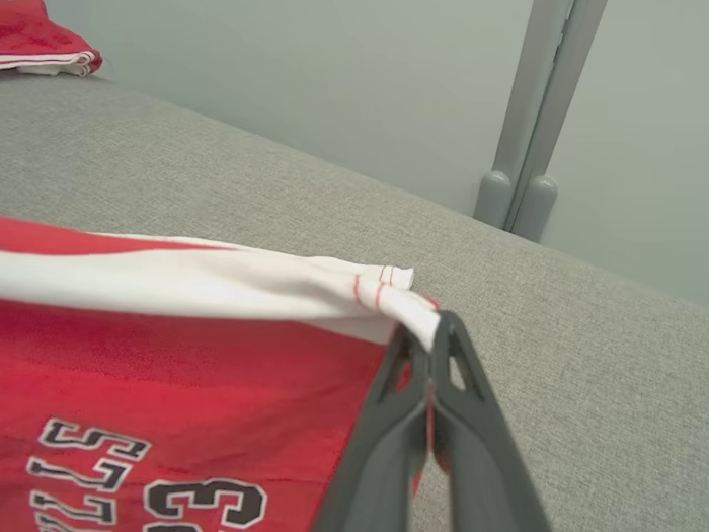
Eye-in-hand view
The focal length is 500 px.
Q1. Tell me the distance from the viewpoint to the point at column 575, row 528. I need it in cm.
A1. Roughly 18.7 centimeters

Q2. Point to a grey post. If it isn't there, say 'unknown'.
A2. column 545, row 76

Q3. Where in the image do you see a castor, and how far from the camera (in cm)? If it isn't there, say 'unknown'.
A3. unknown

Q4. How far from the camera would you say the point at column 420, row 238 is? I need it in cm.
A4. Roughly 32.8 centimeters

